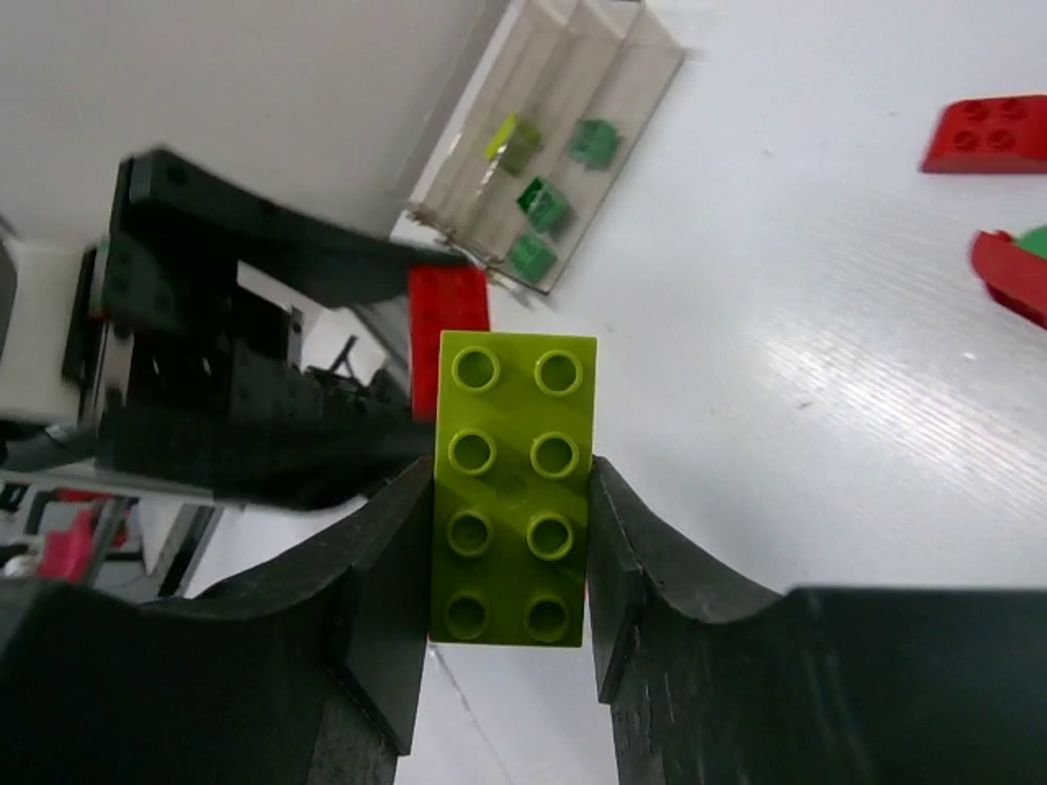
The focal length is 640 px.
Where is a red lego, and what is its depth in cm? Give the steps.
Location: (990, 134)
Edge pixels: (984, 100), (984, 172)
Size in the image = 172 − 100 = 72 px
True size ≈ 3.5 cm
Distance from the camera = focal length × true size / size in the image = 640 × 3.5 / 72 = 31.1 cm
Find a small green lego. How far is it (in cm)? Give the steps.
Location: (514, 417)
Edge pixels: (504, 643), (519, 336)
Size in the image = √((519 − 504)² + (643 − 336)²) = 307 px
True size ≈ 6.3 cm
Distance from the camera = focal length × true size / size in the image = 640 × 6.3 / 307 = 13.1 cm
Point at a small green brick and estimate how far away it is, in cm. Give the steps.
Location: (532, 257)
Edge pixels: (514, 241), (545, 272)
Size in the image = √((545 − 514)² + (272 − 241)²) = 44 px
True size ≈ 3.7 cm
Distance from the camera = focal length × true size / size in the image = 640 × 3.7 / 44 = 53.8 cm
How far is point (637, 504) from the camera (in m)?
0.11
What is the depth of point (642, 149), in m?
0.51
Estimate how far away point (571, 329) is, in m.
0.51
